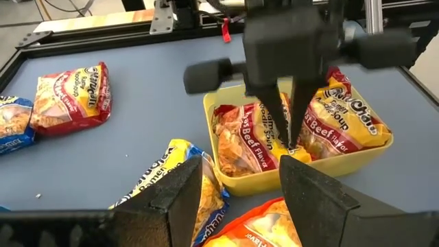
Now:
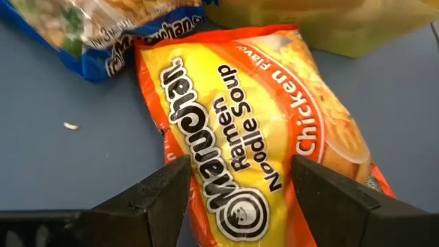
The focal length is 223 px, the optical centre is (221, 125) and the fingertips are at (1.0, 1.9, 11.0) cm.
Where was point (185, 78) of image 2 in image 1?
out of view
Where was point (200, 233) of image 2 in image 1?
out of view
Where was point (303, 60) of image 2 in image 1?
[287, 233]
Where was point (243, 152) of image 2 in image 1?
out of view
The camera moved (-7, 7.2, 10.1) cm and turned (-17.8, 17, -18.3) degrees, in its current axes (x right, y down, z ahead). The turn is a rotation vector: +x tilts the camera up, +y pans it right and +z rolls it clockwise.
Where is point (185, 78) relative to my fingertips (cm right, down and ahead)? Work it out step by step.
Match in image 1: out of view, so can't triangulate
Depth ≈ 10.4 cm
Right of the camera = (x − centre x) × depth / focal length = (185 − 221) × 10.4 / 223 = -1.7 cm
Down from the camera = (y − centre y) × depth / focal length = (78 − 125) × 10.4 / 223 = -2.2 cm
From the fingertips = (right, down, depth) − fingertips = (-1.7, -2.2, 10.4) − (1.0, 1.9, 11.0) = (-2.7, -4.1, -0.6) cm
Between the fingers? no
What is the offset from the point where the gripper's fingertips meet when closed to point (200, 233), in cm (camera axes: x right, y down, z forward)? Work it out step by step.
Match in image 1: out of view, so can't triangulate
Depth ≈ 9.5 cm
Right of the camera = (x − centre x) × depth / focal length = (200 − 221) × 9.5 / 223 = -0.9 cm
Down from the camera = (y − centre y) × depth / focal length = (233 − 125) × 9.5 / 223 = 4.6 cm
From the fingertips = (right, down, depth) − fingertips = (-0.9, 4.6, 9.5) − (1.0, 1.9, 11.0) = (-1.9, 2.7, -1.5) cm
Between the fingers? no
